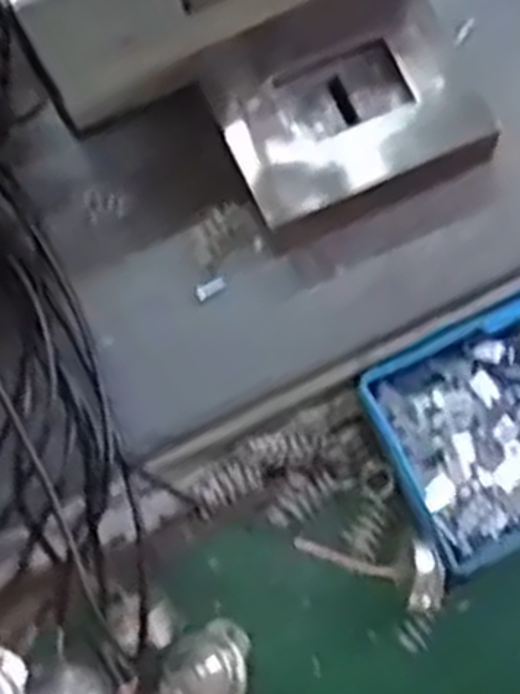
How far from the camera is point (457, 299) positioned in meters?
0.363

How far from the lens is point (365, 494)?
365 millimetres

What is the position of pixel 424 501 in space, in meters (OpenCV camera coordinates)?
(0.053, 0.050, 0.356)

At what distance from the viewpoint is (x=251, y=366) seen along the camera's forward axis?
0.362m

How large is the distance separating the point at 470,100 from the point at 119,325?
133 mm

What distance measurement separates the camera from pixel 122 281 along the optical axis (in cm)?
36.1

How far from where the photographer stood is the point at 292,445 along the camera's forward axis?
369 mm

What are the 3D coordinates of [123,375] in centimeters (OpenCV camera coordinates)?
(-4.3, 0.9, 35.7)

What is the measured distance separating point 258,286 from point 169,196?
4.2 centimetres

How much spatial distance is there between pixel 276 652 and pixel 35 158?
184 millimetres

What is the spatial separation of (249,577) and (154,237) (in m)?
0.117

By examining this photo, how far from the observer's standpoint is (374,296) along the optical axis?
1.190 feet

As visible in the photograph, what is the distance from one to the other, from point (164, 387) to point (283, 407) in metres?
0.040

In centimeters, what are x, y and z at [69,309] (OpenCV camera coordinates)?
(-6.1, -1.2, 35.9)

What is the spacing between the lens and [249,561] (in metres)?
0.370

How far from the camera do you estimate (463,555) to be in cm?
35.4

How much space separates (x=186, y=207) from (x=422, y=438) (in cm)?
10.9

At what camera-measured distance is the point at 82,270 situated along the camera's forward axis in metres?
0.363
